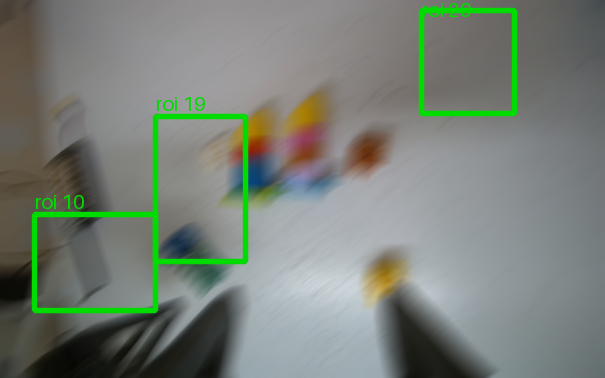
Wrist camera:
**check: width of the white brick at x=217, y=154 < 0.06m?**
yes

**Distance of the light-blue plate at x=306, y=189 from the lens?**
0.238m

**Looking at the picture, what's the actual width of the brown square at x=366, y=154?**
0.032m

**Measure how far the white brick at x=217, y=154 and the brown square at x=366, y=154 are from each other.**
0.197m

